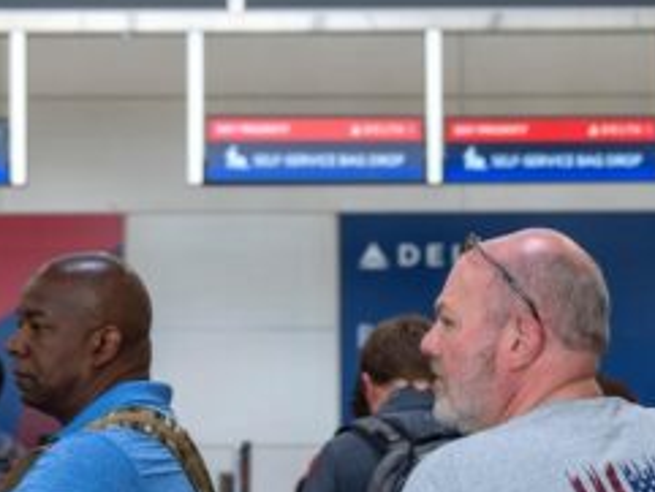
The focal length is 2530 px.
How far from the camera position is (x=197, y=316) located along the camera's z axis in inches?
458

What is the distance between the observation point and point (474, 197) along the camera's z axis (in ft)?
38.6

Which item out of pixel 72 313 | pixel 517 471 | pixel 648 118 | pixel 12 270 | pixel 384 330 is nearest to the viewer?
pixel 517 471

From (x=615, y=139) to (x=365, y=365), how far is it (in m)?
3.84

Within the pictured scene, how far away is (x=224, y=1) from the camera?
7226 mm

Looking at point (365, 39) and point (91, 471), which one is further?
point (365, 39)

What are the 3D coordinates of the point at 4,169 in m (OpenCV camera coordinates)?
(-1.12, -0.26, 8.73)

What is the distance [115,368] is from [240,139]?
5512 mm

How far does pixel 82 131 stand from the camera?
461 inches

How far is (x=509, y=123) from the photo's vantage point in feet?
29.7

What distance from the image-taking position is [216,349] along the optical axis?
11651 millimetres

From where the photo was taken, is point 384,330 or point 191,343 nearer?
point 384,330

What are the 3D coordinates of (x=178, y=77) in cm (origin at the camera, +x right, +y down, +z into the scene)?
(-70, -79, 1177)

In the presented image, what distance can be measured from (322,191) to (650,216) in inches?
60.0

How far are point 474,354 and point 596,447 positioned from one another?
0.17 meters

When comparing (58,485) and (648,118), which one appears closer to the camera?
(58,485)

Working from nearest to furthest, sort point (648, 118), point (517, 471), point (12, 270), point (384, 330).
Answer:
point (517, 471), point (384, 330), point (648, 118), point (12, 270)

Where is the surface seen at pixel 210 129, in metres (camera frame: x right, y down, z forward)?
(-0.40, -0.40, 8.57)

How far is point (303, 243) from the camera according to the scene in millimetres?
11690

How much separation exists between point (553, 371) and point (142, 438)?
54cm

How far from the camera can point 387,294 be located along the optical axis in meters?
11.7

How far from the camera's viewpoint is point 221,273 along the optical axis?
11.6m

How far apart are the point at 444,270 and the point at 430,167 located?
3415mm
